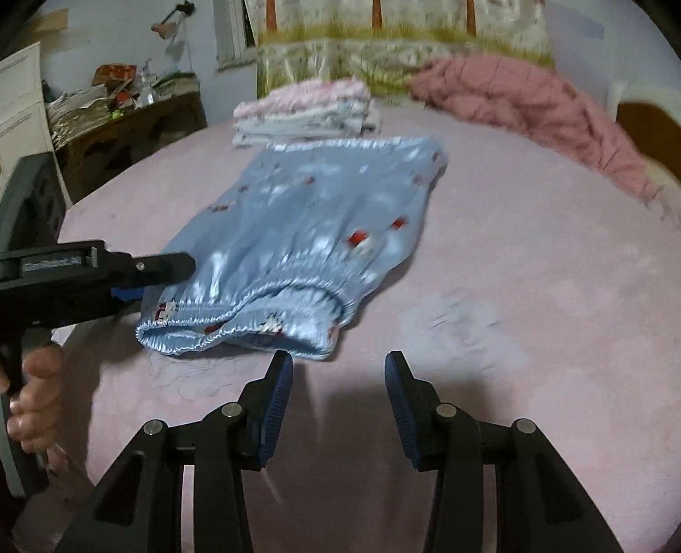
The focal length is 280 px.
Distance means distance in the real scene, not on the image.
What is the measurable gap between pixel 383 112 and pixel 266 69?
0.727 m

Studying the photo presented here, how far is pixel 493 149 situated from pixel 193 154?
707mm

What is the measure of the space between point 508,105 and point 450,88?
0.717ft

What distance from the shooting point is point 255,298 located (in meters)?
0.151

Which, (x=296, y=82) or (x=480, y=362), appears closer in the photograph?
(x=480, y=362)

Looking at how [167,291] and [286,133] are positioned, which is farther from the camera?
[286,133]

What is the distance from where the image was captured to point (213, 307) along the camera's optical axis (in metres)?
0.151

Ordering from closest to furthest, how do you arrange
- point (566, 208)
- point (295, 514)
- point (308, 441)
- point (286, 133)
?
point (295, 514)
point (308, 441)
point (566, 208)
point (286, 133)

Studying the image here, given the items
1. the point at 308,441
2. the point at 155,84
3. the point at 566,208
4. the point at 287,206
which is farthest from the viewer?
the point at 155,84

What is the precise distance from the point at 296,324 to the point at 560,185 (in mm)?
507

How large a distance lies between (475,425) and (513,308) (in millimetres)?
129

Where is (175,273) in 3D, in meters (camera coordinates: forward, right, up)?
(0.154, -0.105, 0.003)

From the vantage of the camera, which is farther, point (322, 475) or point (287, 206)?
point (287, 206)

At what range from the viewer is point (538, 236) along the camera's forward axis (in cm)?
23.0

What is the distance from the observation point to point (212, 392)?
5.09 inches

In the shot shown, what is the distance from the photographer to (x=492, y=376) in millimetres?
127

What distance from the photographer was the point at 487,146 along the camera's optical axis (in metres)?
0.503

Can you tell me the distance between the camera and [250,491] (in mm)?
91

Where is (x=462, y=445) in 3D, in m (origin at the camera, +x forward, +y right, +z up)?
(0.057, 0.032, -0.044)

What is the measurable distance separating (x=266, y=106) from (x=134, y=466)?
629 mm

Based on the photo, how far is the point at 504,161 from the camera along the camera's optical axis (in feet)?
1.412

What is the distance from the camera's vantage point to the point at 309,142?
526 millimetres

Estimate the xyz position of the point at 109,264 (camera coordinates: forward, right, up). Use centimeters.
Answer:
(10.7, -12.1, 0.8)
